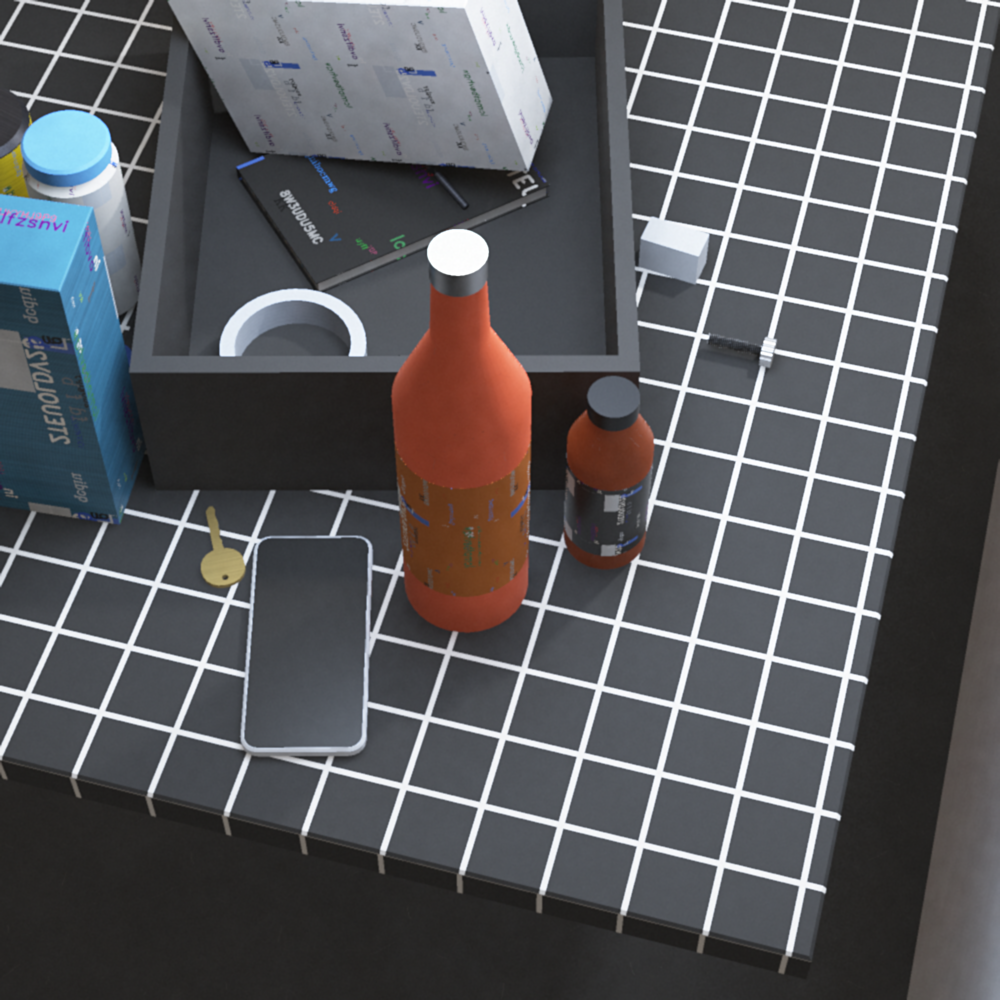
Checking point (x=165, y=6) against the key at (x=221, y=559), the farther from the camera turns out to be point (x=165, y=6).
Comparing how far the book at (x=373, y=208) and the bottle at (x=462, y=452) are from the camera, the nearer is the bottle.
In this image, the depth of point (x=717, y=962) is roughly 2.09 m.
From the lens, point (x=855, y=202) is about 1.50 m away.
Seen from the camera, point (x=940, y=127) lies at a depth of 1.54 m.
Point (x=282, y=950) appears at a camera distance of 2.10 m.
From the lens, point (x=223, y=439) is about 1.32 m away.
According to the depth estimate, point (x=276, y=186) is 1.49 m from the camera.
